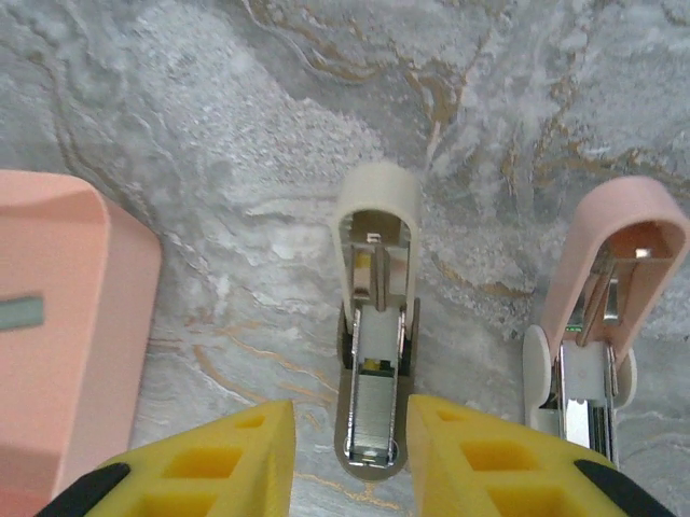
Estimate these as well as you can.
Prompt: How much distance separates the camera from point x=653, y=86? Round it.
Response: 17 cm

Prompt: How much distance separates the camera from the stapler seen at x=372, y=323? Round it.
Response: 14 cm

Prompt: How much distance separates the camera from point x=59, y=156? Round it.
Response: 20 cm

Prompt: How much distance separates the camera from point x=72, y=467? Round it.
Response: 13 cm

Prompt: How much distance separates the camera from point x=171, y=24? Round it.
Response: 21 cm

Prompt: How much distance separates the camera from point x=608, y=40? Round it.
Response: 17 cm

